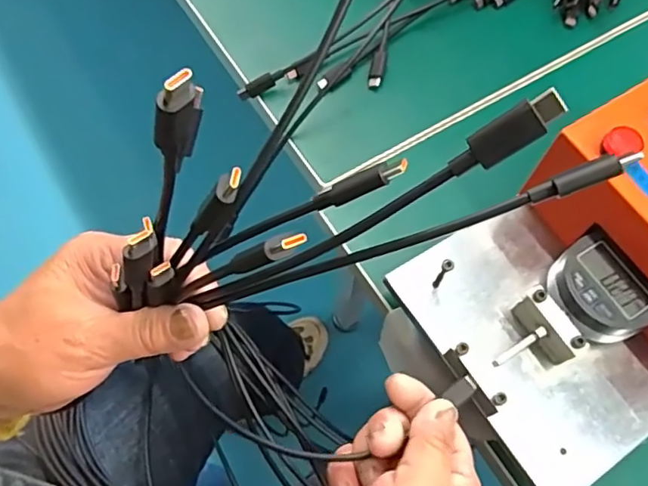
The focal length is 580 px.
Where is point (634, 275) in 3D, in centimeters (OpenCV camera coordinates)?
(16.6, 1.7, 30.7)

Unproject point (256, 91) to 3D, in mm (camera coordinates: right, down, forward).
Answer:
(-47, -106, 409)

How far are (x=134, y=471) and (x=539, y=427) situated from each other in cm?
33.9

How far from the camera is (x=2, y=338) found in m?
0.232

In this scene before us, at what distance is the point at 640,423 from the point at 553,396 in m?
0.047

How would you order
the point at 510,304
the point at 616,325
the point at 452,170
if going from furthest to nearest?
the point at 510,304 > the point at 616,325 > the point at 452,170

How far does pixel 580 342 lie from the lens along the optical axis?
0.293 metres

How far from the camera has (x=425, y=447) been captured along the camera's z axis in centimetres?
26.4

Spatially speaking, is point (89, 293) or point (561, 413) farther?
point (561, 413)

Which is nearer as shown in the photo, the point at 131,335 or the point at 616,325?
the point at 131,335

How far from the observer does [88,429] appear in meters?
0.488

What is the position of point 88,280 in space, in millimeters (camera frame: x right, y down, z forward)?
(-98, 15, 244)

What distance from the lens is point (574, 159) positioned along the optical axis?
1.014 feet

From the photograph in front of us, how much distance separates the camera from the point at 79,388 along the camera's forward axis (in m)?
0.237

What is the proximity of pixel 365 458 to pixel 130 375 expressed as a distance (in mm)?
326

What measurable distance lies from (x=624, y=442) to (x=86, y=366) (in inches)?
10.48

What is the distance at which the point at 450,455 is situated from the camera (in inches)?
10.77

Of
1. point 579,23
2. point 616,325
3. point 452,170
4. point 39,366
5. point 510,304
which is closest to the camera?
point 452,170

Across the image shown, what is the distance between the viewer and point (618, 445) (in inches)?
11.75

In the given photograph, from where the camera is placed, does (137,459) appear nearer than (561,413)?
No

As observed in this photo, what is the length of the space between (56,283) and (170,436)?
12.61 inches

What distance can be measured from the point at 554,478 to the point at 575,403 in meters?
0.041

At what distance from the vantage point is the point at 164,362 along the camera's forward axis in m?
0.547
